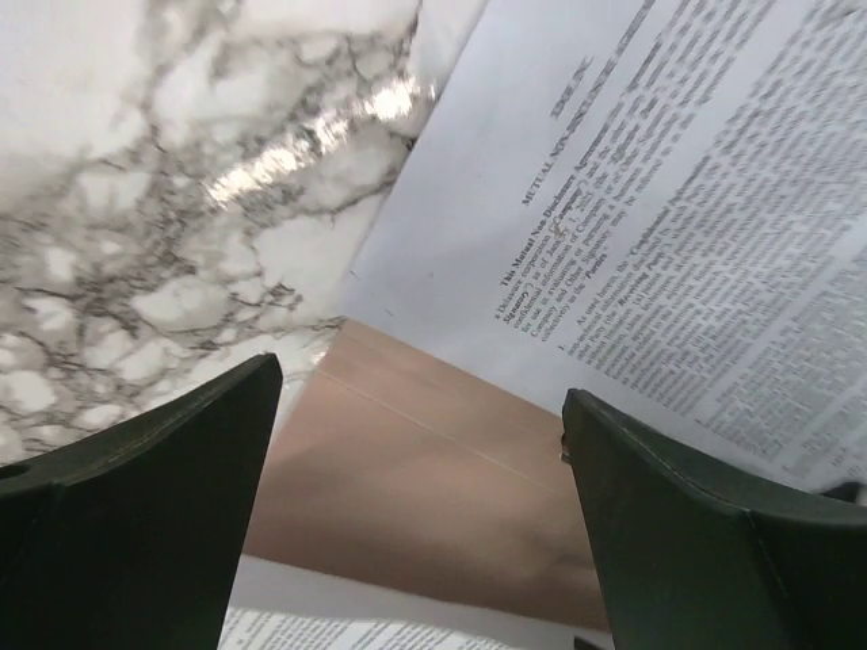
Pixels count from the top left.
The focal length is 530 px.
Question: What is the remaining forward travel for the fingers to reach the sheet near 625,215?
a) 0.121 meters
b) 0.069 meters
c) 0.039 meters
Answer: b

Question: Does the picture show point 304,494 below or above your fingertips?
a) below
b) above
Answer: a

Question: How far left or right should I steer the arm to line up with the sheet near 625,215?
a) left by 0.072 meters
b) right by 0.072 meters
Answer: b

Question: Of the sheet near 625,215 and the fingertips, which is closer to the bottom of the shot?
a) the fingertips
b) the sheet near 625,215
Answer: a

